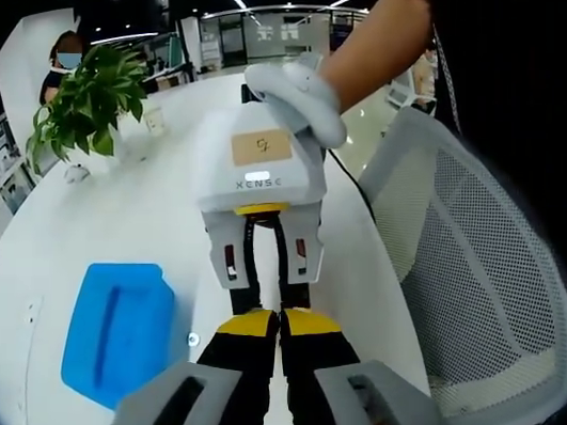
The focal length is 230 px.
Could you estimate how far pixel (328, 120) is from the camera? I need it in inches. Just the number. 3.8
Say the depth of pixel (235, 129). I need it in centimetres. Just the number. 9.7
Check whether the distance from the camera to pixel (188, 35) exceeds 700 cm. Nope
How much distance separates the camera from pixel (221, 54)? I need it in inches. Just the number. 183.9
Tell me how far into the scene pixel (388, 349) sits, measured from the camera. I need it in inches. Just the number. 7.2
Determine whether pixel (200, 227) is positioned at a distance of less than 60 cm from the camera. Yep
